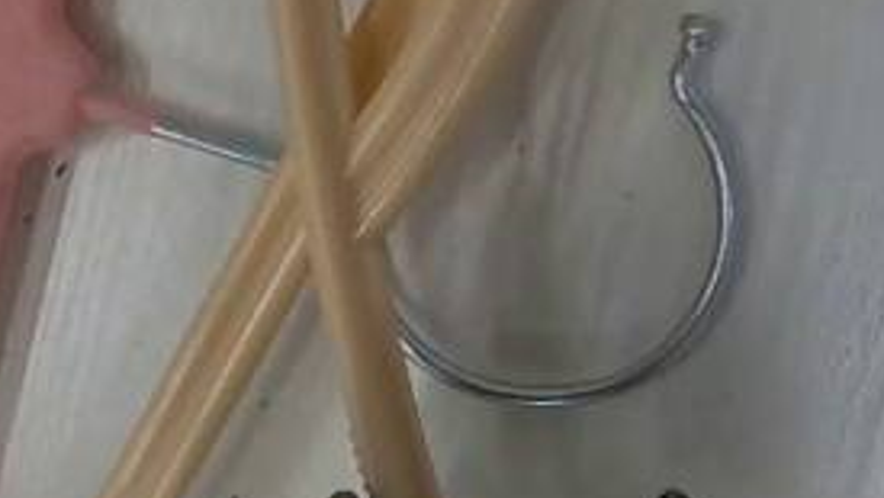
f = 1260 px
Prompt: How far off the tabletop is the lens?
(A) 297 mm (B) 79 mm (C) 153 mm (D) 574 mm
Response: (C) 153 mm

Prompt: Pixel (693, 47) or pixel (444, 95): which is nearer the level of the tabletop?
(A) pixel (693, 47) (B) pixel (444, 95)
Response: (A) pixel (693, 47)

